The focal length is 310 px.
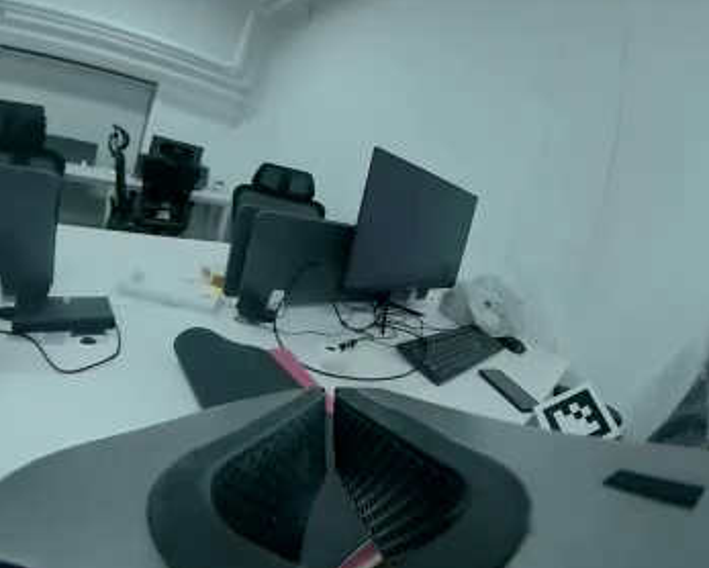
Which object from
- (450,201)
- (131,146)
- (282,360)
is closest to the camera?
(282,360)

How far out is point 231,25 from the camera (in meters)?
2.466

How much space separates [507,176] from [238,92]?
124.40 inches

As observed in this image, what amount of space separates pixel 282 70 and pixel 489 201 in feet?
8.362

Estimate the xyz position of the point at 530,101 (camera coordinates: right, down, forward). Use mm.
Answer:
(801, -783, 1135)

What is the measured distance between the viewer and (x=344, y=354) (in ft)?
2.292

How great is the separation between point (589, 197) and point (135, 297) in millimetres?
1502

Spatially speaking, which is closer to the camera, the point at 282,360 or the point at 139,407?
the point at 139,407

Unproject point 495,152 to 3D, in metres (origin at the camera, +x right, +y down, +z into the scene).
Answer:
(0.656, -0.585, 1.274)

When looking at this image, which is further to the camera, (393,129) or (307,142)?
(307,142)

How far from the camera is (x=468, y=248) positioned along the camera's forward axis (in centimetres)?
138.5

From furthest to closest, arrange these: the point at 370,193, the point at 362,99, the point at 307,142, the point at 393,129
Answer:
1. the point at 307,142
2. the point at 362,99
3. the point at 393,129
4. the point at 370,193

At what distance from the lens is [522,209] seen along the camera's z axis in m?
1.208

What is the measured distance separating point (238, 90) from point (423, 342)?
11.569 ft

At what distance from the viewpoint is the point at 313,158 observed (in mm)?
2211

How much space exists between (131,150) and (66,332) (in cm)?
332.3

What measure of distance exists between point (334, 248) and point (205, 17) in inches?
131.92

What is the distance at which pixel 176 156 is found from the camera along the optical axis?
84.66 inches

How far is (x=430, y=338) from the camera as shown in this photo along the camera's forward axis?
836 mm

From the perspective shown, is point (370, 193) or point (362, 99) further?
point (362, 99)

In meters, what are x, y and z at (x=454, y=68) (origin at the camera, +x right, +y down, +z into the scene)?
(0.564, -1.139, 1.386)

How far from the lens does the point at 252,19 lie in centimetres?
228.1

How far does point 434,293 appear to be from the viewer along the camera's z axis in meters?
1.397
